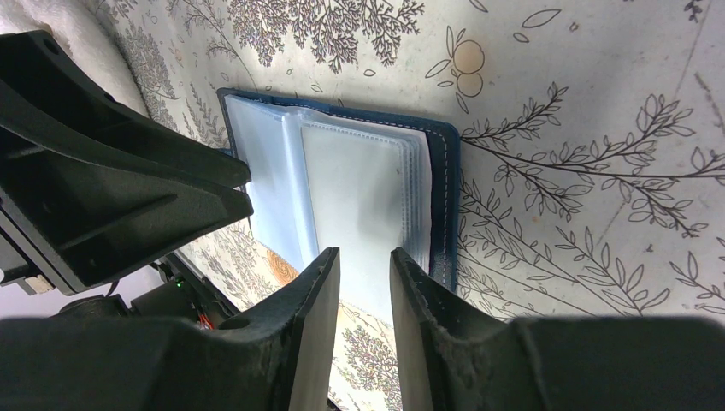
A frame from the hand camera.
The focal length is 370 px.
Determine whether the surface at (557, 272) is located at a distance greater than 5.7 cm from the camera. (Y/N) Y
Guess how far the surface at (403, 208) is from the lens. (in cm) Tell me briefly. The surface at (403, 208) sits about 14.0 cm away.
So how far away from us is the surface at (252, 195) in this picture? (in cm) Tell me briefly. Somewhere near 23.0 cm.
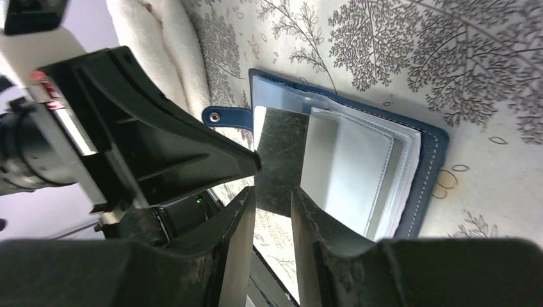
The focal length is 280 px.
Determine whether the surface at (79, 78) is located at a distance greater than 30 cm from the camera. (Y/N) N
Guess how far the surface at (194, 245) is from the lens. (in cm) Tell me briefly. The surface at (194, 245) sits about 7.0 cm away.
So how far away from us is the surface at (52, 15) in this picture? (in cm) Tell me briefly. Somewhere near 15.7 cm.
